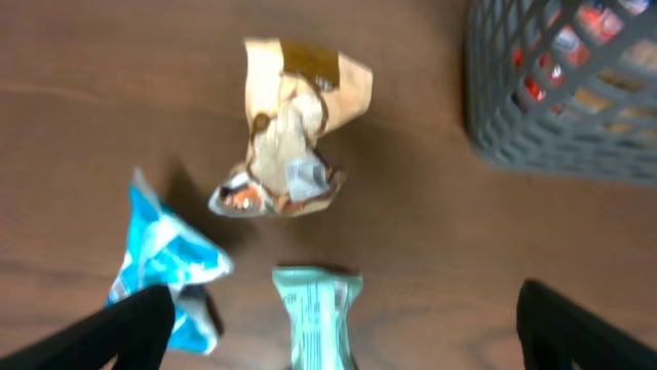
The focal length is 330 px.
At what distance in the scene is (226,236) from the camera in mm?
343

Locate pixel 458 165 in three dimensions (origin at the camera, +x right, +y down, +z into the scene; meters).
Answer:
(0.145, -0.022, 0.378)

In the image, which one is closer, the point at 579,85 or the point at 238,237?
the point at 579,85

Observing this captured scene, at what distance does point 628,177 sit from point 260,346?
424 mm

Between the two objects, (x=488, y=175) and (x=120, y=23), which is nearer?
(x=488, y=175)

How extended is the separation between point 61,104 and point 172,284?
264mm

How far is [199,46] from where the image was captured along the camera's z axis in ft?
1.359

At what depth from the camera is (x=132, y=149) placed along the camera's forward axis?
0.368 m

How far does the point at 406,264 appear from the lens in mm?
341

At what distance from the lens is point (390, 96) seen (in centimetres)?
40.3

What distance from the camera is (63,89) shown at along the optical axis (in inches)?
15.26

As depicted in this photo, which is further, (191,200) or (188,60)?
(188,60)

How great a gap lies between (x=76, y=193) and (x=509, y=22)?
44.9 cm

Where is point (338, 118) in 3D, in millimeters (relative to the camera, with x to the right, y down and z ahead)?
(8, -73, 362)

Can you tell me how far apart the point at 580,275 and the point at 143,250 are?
1.387 ft

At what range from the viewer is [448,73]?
16.41 inches

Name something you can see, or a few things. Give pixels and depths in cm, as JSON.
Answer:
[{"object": "mint-green wrapped bar", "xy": [319, 315], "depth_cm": 28.8}]

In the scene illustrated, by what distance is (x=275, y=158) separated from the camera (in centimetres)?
34.1
